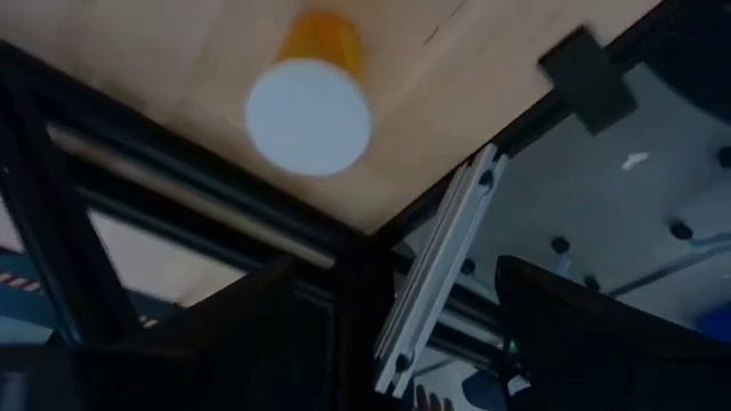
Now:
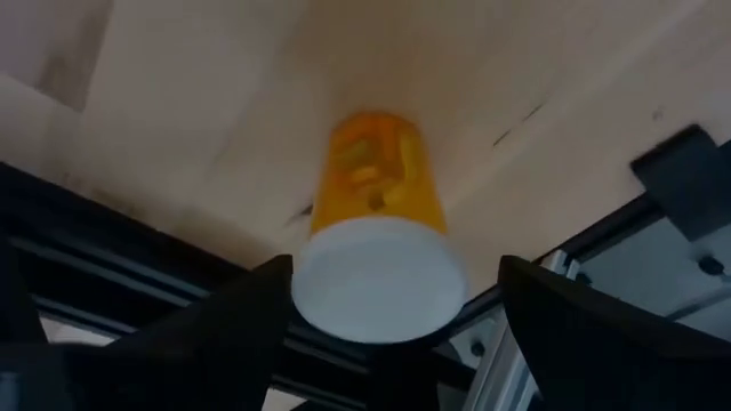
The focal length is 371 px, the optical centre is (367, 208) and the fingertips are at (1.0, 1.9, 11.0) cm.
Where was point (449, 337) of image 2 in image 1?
[403, 236]
